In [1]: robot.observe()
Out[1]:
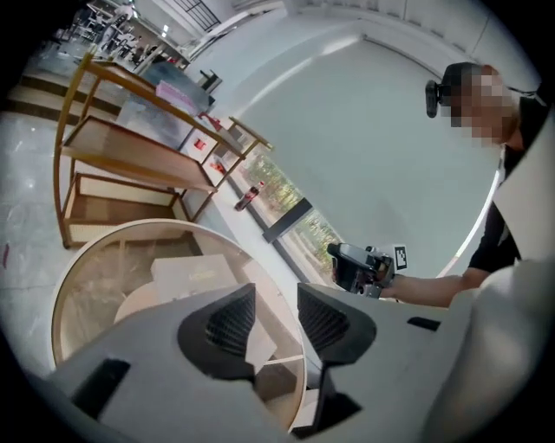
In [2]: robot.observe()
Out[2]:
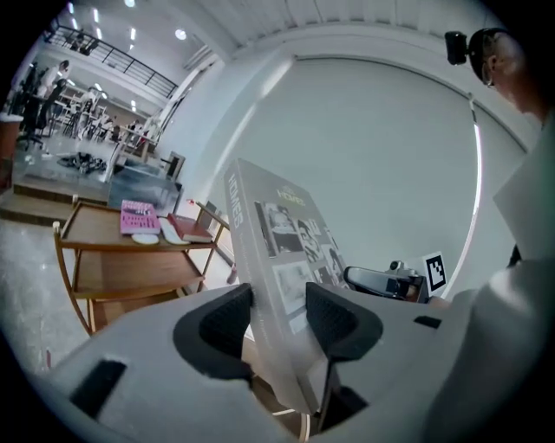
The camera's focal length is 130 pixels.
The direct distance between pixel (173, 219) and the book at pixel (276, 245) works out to 67.8 cm.
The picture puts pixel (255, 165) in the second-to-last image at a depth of 100.2 cm.
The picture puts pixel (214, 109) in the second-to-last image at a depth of 72.1 cm.
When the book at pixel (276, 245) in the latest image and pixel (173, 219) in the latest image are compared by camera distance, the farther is pixel (173, 219) in the latest image.
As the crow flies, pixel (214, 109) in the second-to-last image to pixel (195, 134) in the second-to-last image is 22.9 cm.
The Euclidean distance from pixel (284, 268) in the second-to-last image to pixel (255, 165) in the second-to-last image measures 80.6 cm.
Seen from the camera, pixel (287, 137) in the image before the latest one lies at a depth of 73.0 cm.
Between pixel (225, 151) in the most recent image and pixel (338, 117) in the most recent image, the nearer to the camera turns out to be pixel (338, 117) in the most recent image.
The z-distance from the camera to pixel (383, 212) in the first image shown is 53.9 cm.
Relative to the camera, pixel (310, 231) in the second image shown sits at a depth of 13.9 cm.
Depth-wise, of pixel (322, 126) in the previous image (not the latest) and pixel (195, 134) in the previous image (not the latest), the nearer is pixel (322, 126) in the previous image (not the latest).
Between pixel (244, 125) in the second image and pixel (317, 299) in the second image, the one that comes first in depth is pixel (317, 299) in the second image.
